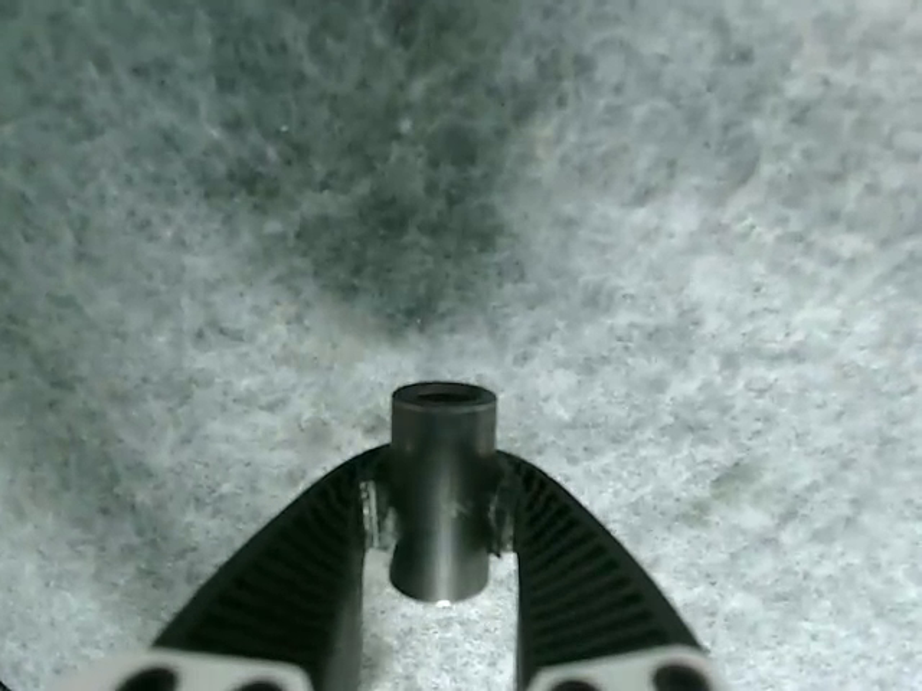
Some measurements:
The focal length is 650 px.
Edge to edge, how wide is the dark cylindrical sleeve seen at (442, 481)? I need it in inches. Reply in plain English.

Somewhere near 0.7 in.

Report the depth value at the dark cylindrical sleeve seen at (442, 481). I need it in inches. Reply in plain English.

Its depth is about 4.3 in.

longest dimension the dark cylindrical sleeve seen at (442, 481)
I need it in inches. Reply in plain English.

It measures roughly 1.5 in.

